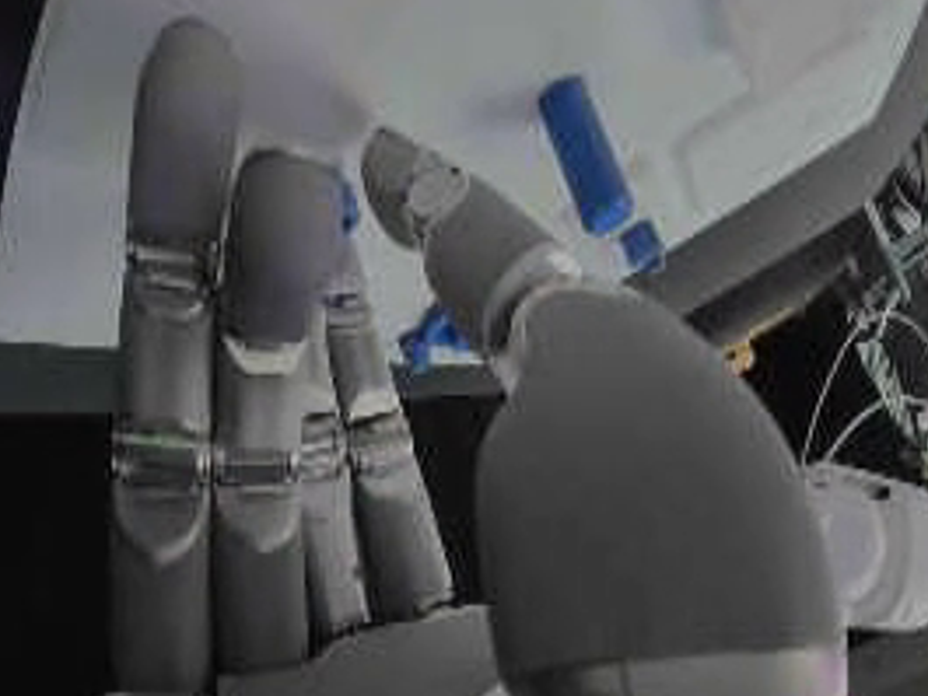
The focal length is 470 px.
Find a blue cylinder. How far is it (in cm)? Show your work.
Position in the image: (583, 148)
Edges: (559, 83), (613, 227)
Apparent span = √((613 - 559)² + (227 - 83)²) = 154 px
True span ≈ 4.0 cm
Depth = focal length · true span / apparent span = 470 · 4.0 / 154 = 12.2 cm
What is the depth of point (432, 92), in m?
0.136
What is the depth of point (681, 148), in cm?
21.4
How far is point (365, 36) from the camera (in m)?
0.110
